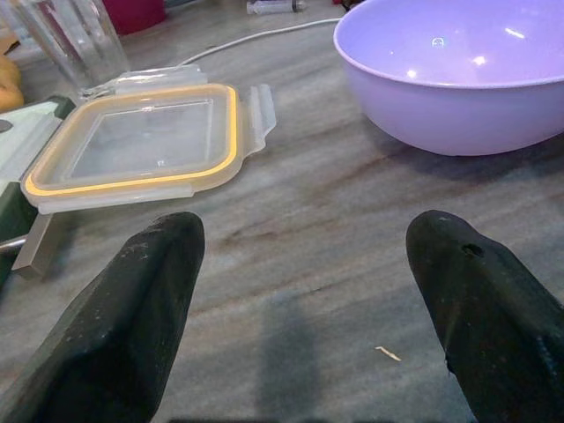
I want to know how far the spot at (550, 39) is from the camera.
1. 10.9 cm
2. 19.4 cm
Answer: 2
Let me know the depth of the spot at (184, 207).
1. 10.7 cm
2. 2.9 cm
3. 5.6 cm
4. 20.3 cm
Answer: 4
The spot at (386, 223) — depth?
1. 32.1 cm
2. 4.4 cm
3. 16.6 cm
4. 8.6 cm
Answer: 3
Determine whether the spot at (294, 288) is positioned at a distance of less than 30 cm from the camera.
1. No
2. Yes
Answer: 2
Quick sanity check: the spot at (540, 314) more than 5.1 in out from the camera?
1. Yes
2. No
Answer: 2
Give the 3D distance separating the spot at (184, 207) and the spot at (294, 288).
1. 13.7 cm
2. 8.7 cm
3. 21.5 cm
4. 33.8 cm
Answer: 2
